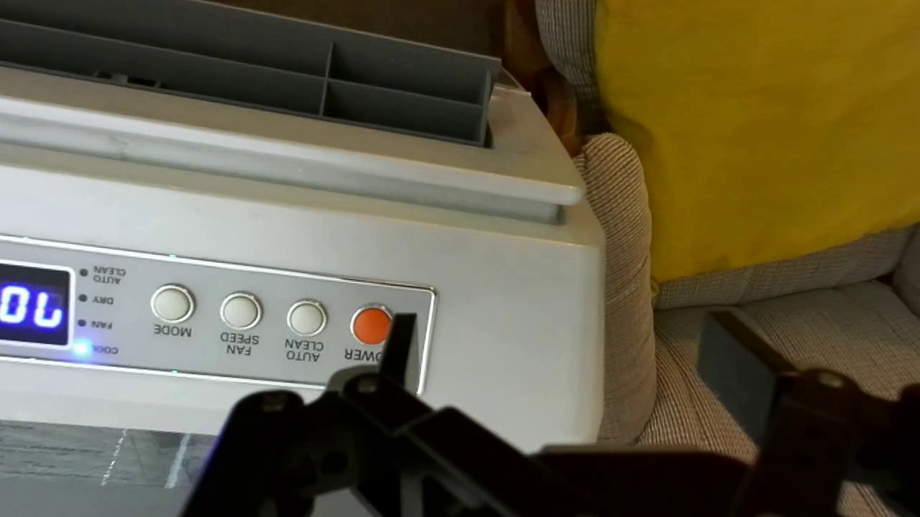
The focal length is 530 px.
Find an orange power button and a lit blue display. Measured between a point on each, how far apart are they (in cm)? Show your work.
Orange power button: at (372, 326), depth ≈ 22.1 cm
Lit blue display: at (32, 304), depth ≈ 20.2 cm
Gap in the image plane ≈ 12.7 cm
Depth gap = 22.1 − 20.2 = 1.9 cm
Total distance = √(gap in the image plane² + depth gap²) = √(12.7² + 1.9²) = 12.8 cm
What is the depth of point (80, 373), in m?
0.209
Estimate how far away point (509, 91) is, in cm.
36.6
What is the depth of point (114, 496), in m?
0.277
